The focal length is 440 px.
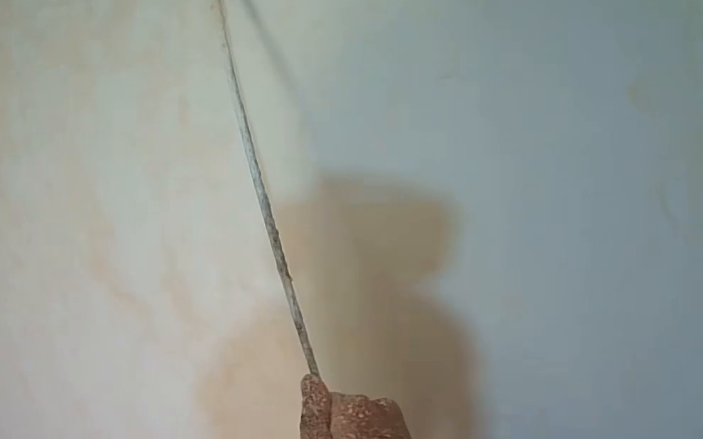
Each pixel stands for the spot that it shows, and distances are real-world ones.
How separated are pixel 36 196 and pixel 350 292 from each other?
1.092ft

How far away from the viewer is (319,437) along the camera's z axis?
21.5cm

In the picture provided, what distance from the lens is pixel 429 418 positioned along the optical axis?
367 mm

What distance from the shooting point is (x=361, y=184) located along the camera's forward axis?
33.2cm

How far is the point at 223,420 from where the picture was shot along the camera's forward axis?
1.336ft

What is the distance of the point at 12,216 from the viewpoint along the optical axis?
0.370 meters

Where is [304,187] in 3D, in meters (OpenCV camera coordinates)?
(-0.036, -0.025, 0.335)

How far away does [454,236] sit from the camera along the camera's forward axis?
339 mm

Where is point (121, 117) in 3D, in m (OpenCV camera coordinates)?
(-0.196, -0.097, 0.334)

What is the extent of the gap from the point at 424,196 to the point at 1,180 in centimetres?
43.5

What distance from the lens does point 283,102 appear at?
1.054ft

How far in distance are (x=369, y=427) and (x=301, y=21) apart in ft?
0.925

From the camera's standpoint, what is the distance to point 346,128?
32.1 cm

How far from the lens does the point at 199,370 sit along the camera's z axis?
0.393 metres

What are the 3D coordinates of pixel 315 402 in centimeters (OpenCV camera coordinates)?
(-2.1, 10.2, 22.9)
